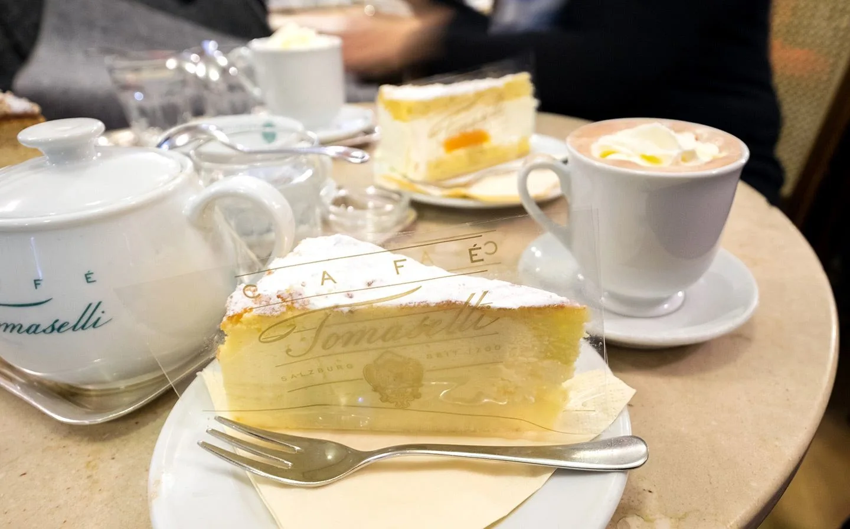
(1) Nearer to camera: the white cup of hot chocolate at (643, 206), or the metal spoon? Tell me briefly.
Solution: The white cup of hot chocolate sits closer.
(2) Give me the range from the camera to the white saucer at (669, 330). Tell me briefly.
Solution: Estimated at 302 mm.
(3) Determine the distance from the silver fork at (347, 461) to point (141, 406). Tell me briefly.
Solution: ~101 mm
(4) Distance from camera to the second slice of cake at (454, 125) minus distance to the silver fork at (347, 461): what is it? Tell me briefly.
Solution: My estimate is 229 mm.
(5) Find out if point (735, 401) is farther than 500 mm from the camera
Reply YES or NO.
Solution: NO
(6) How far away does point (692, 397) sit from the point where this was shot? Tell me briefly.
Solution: Somewhere near 278 mm.
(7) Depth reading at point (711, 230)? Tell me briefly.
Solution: It's roughly 299 mm from the lens.
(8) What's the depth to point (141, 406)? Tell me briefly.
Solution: The depth is 276 mm.
